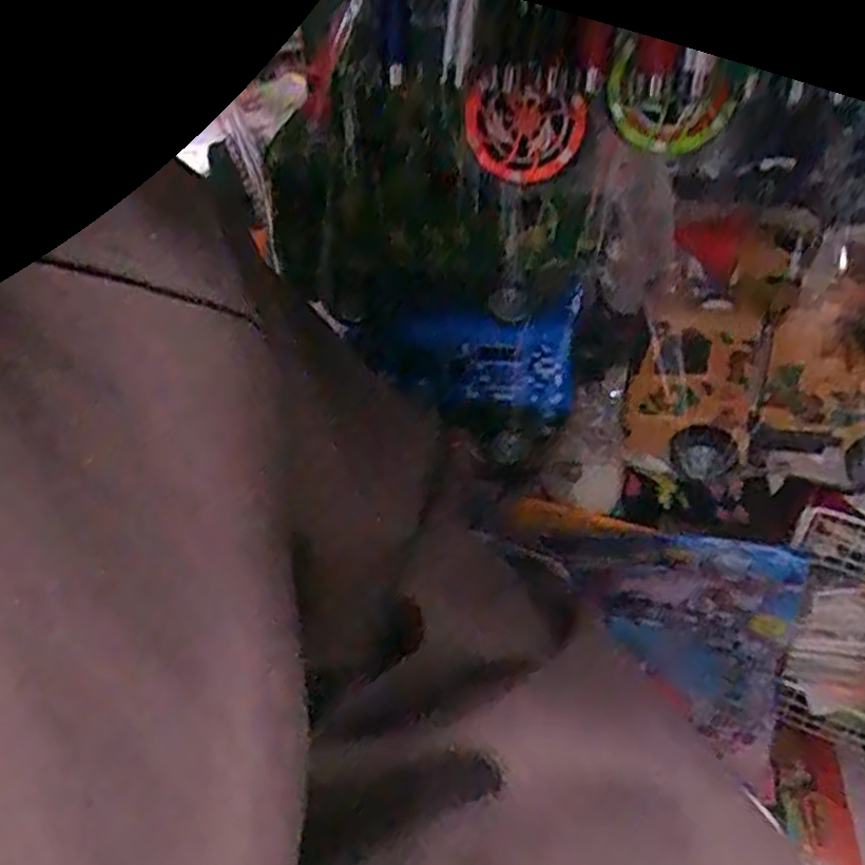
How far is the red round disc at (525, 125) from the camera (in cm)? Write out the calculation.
Edges: (463, 125), (586, 125)
True size ≈ 4.3 cm
Size in the image = 586 − 463 = 123 px
Focal length ≈ 830 px
Depth = focal length × true size ÷ size in the image = 830 × 4.3 ÷ 123 = 29.0 cm
